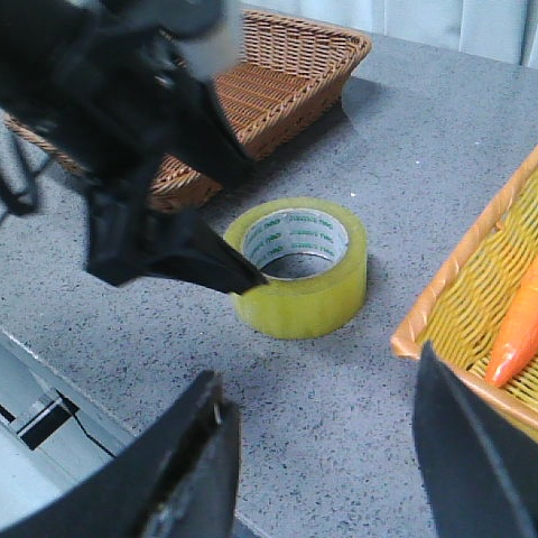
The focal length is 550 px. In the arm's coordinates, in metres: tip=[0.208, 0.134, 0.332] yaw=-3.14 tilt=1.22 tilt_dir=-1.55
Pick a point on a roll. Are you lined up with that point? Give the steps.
Roll: pixel (306, 307)
Going straight down, the gripper lands: below the picture
Gap right in the picture ≈ -0.018 m
Gap up in the picture ≈ 0.200 m
Picture right, in the arm's axes = (cos(yaw), sin(yaw)) = (cos(-3.14), sin(-3.14)) = (-1.000, -0.002)
Picture up, in the arm's axes = (-sin(yaw), cos(yaw)) = (0.002, -1.000)
Move = gap right · picture right + gap up · picture up = -0.018 · (-1.000, -0.002) + 0.200 · (0.002, -1.000) = (0.018, -0.200) m
Goal = tip + move = (0.208, 0.134) + (0.018, -0.200) = (0.226, -0.066) m
Length of the move = √(0.018² + (-0.200)²) = 0.201 m
Lined up (within 0.02 m)? 0.201 ≥ 0.02, so no
